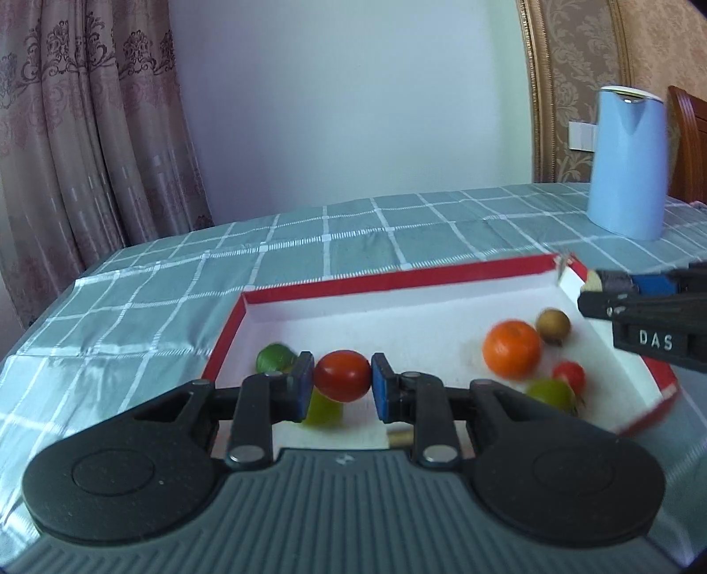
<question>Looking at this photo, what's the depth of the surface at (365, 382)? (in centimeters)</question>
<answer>Roughly 13.2 cm from the viewpoint.</answer>
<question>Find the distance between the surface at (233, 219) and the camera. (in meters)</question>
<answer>Its depth is about 1.279 m.</answer>
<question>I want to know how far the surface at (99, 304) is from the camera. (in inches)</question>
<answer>15.3 in, roughly.</answer>
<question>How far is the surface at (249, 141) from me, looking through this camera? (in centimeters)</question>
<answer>Maybe 110.7 cm.</answer>
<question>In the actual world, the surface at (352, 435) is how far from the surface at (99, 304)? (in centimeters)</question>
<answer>That's roughly 42.3 cm.</answer>
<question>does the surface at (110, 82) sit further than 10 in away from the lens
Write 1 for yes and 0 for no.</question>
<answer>1</answer>
